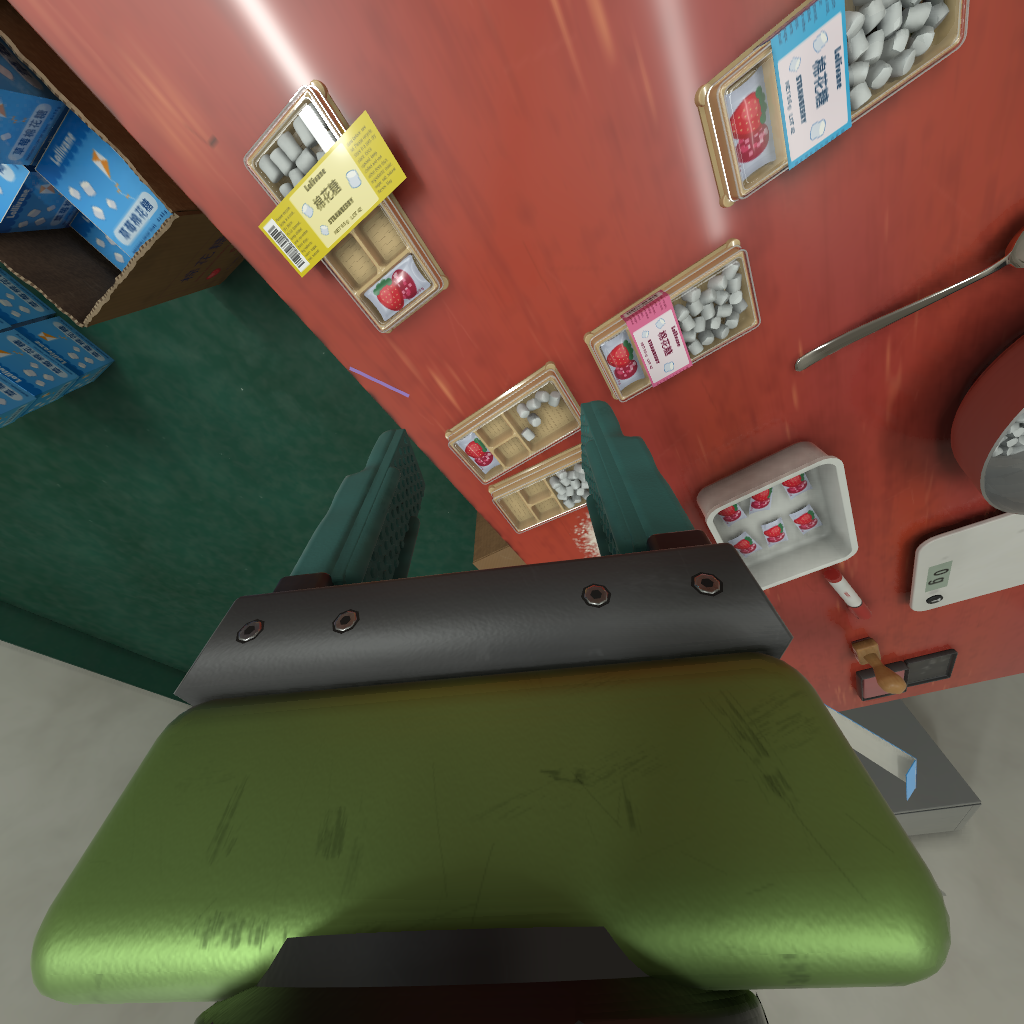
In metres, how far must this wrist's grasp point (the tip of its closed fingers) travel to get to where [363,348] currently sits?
0.21

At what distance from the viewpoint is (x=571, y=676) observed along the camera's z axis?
2.06 inches

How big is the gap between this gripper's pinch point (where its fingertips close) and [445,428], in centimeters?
20.9

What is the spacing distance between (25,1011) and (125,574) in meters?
1.55

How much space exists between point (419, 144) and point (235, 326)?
3.381 ft

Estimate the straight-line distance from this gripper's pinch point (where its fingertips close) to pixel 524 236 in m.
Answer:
0.19

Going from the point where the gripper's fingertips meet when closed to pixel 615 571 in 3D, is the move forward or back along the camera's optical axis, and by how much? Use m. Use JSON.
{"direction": "back", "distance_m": 0.086}

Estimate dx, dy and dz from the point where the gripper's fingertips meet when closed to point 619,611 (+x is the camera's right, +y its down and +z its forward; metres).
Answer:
(0.023, 0.042, -0.092)

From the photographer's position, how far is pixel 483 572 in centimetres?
6.9

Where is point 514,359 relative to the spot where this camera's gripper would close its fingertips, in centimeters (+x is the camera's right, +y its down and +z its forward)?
(0.8, -9.9, 15.6)

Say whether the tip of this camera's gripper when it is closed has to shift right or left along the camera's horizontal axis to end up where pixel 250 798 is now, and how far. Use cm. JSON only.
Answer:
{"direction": "left", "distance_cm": 2.6}

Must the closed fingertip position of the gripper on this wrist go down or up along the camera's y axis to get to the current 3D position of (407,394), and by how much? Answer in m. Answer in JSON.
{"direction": "up", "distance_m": 0.076}

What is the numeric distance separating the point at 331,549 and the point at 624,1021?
0.296 feet

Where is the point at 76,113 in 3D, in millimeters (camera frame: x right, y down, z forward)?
(-535, -489, 460)

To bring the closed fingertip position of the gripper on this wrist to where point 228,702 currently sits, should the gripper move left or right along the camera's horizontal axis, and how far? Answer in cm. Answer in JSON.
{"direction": "left", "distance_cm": 3.8}

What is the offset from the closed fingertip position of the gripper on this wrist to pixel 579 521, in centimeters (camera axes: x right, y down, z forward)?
(8.3, 3.7, 27.4)

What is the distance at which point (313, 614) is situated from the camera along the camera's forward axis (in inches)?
2.65

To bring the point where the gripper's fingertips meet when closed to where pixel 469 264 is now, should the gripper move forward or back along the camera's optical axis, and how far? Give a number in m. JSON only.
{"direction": "forward", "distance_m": 0.113}

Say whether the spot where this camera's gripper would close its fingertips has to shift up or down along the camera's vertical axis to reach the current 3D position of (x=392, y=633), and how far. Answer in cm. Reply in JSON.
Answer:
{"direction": "down", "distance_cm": 4.6}

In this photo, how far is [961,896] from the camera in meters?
1.10
